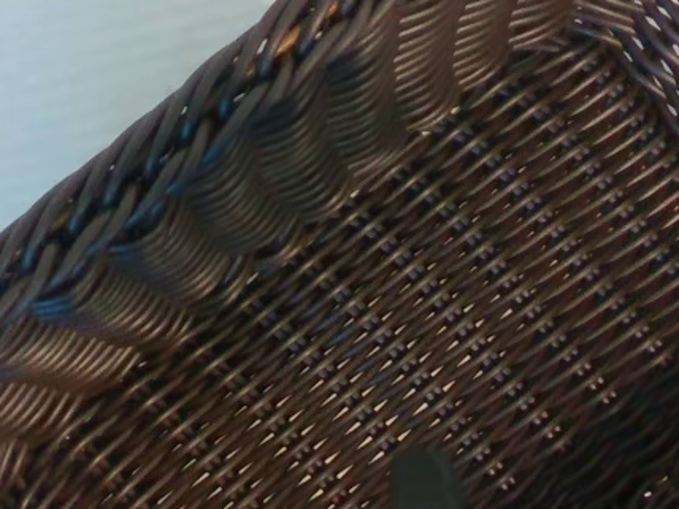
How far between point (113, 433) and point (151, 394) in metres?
0.018

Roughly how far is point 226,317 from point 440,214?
0.079 metres

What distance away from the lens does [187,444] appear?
0.889ft

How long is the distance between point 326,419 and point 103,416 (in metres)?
0.073

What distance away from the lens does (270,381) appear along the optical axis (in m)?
0.273

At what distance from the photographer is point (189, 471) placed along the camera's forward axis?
0.892 feet

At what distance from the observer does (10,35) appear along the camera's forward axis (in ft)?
0.874

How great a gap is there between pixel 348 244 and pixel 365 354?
0.037m

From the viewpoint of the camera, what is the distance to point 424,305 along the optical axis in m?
0.279

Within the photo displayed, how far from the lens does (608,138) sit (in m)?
0.283

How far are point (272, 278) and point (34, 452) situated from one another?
0.095m

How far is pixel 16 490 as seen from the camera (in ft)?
0.851

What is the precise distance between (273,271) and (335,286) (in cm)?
2.1

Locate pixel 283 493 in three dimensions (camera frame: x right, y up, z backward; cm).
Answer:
(-1.9, -8.0, -27.6)

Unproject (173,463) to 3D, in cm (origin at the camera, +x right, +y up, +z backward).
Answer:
(-5.5, -6.9, -27.1)

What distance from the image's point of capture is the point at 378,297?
276mm

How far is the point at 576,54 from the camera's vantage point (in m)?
0.282

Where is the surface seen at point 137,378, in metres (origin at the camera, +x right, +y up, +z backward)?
(-0.066, -0.040, -0.266)
